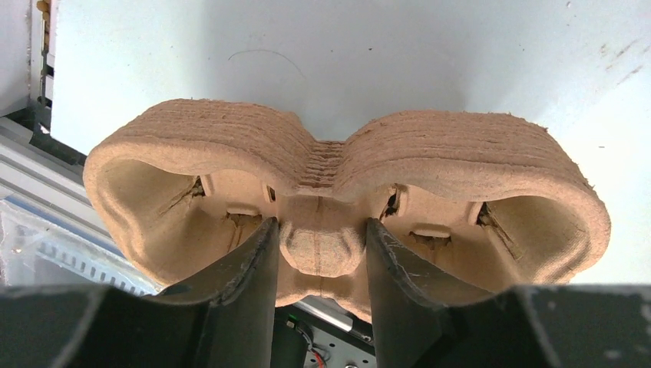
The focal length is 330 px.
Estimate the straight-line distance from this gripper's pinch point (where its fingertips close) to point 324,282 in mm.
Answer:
36

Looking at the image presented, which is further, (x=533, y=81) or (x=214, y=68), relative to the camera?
(x=214, y=68)

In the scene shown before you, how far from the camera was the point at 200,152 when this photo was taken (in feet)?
0.403

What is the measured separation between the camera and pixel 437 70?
0.610ft

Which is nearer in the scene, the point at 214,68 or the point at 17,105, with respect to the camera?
the point at 214,68

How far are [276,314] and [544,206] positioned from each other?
10.9 cm

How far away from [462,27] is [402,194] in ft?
0.320

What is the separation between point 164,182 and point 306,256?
0.080 m

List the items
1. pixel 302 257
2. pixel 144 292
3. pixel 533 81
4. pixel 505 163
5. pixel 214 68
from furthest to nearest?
pixel 144 292 > pixel 214 68 > pixel 533 81 > pixel 302 257 > pixel 505 163

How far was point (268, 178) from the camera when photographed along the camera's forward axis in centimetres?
12.8

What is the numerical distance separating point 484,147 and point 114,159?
0.461 feet

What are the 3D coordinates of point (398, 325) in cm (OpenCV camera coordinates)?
(1.5, 3.0, 7.0)

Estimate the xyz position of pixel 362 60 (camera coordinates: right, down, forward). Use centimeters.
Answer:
(2.0, -7.2, 19.0)

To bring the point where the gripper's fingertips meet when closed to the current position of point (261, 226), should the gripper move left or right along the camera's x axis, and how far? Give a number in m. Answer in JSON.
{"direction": "left", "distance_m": 0.024}

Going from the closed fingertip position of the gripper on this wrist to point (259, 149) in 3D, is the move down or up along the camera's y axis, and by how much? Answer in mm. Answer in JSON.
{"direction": "up", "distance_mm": 32}

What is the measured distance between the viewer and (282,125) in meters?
0.142

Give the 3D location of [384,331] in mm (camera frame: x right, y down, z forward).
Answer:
(15, 40, 89)

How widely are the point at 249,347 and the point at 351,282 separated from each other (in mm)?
96

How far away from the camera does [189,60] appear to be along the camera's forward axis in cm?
20.6

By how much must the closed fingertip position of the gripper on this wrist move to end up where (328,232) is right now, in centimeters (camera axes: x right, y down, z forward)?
(0.2, 0.2, -1.4)

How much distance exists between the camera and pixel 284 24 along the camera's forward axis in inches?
7.32

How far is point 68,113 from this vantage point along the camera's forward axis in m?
0.242

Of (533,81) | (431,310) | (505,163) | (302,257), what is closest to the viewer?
(431,310)

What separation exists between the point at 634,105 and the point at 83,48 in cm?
33.2

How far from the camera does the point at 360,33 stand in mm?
182

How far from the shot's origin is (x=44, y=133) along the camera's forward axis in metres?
0.277

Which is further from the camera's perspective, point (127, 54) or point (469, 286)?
point (127, 54)
